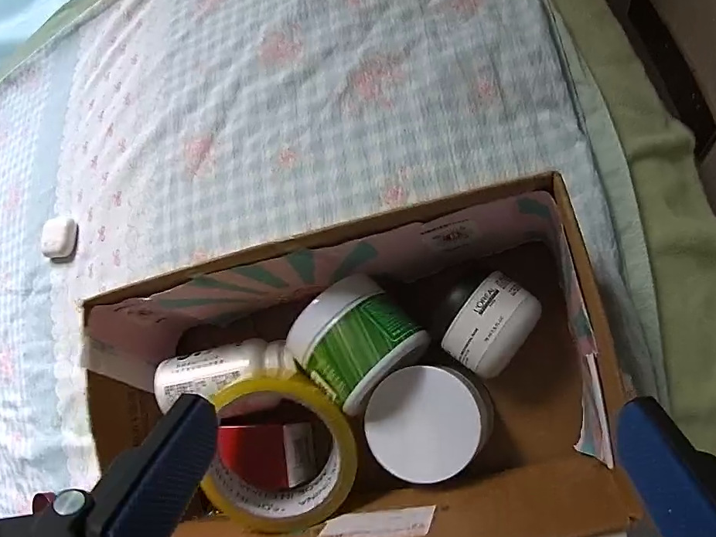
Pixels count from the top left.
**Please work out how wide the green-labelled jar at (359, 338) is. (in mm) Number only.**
63

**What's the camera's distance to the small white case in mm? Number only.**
398

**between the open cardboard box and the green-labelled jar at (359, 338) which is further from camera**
green-labelled jar

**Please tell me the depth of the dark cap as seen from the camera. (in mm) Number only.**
251

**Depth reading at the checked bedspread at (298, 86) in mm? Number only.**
367

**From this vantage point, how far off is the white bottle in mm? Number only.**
282

